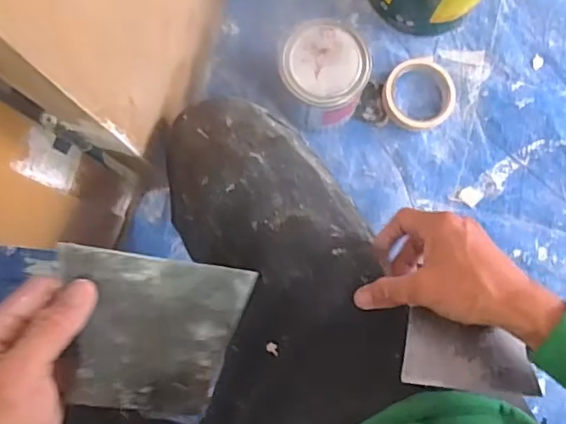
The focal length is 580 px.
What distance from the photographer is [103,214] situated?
68.4 centimetres

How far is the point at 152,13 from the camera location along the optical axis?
1.631ft

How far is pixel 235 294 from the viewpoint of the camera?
350 mm

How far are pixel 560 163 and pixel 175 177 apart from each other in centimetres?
51.8

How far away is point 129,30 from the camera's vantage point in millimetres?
457

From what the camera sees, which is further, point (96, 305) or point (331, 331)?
point (331, 331)

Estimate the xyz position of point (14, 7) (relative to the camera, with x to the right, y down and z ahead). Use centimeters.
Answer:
(-13.5, -10.3, 29.6)

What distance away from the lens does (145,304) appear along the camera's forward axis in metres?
0.344

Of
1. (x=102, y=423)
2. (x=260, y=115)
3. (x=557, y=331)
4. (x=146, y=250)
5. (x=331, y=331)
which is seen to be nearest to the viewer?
(x=557, y=331)

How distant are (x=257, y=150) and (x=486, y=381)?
27.0 cm

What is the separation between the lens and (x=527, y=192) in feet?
2.497

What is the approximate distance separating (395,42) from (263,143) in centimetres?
35.3

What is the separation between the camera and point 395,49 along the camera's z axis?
78.9 centimetres

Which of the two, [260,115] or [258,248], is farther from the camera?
[260,115]

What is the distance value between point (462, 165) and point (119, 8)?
19.86 inches

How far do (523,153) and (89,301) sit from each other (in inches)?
24.88

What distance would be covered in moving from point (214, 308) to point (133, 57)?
0.797 feet

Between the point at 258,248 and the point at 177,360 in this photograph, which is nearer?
the point at 177,360

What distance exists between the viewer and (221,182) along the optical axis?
499 millimetres

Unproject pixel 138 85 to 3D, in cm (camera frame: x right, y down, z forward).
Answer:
(-12.6, -11.1, 50.9)

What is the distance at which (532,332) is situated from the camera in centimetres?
38.1

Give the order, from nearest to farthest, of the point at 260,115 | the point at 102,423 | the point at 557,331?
1. the point at 557,331
2. the point at 102,423
3. the point at 260,115

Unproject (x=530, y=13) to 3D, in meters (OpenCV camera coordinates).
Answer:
(0.349, -0.280, 0.794)
